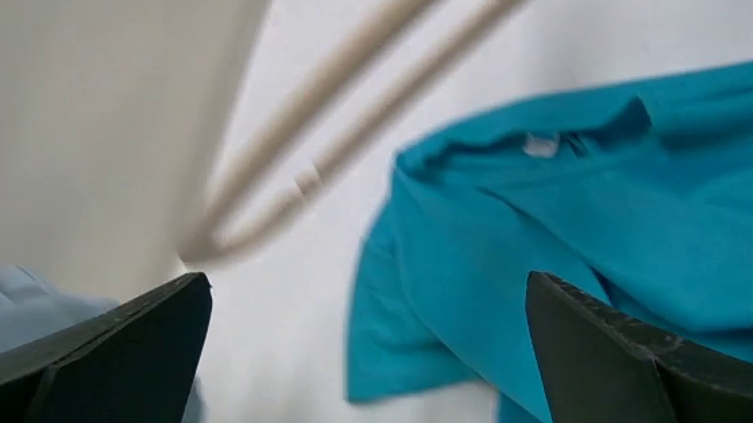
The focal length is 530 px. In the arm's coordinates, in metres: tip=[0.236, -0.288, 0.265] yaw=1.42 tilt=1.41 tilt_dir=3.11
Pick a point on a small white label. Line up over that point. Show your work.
Small white label: pixel (538, 147)
Where the gripper would land: (609, 403)
Gap right in the picture ≈ -0.016 m
Gap up in the picture ≈ 0.196 m
Picture right, in the arm's axes = (cos(yaw), sin(yaw)) = (cos(1.42), sin(1.42)) = (0.150, 0.989)
Picture up, in the arm's axes = (-sin(yaw), cos(yaw)) = (-0.989, 0.150)
Move = gap right · picture right + gap up · picture up = -0.016 · (0.150, 0.989) + 0.196 · (-0.989, 0.150) = (-0.196, 0.014) m
Target = tip + move = (0.236, -0.288) + (-0.196, 0.014) = (0.040, -0.274) m
Length of the move = √((-0.196)² + 0.014²) = 0.196 m
Already lined up (within 0.02 m)? 0.196 ≥ 0.02, so no
